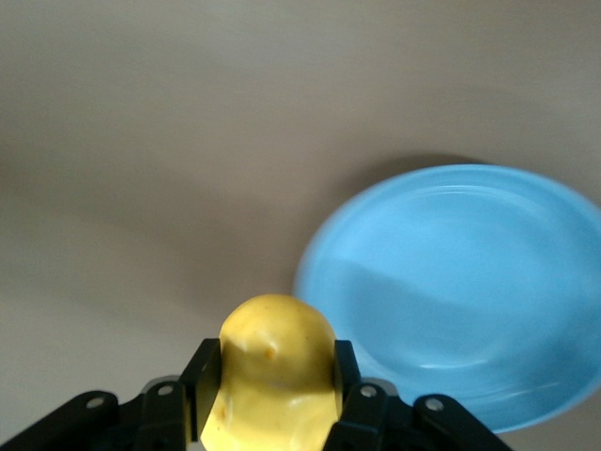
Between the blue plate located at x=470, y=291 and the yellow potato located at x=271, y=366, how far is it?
15.9 cm

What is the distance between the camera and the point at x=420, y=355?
26.3 cm

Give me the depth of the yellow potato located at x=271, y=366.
14.4 cm

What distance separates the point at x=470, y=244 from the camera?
23.3 cm

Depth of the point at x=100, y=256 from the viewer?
30.6 cm

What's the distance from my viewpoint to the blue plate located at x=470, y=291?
24.2 cm

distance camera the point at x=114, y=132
26.7 cm

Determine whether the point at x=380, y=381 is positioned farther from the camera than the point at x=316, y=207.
No

